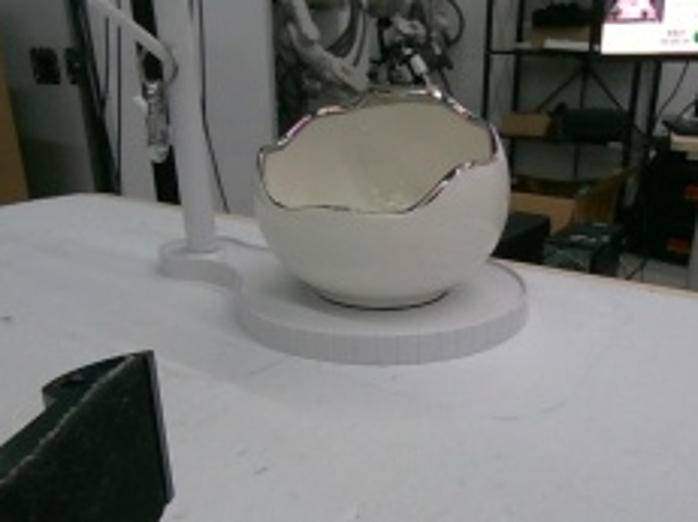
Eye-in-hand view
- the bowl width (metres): 0.12
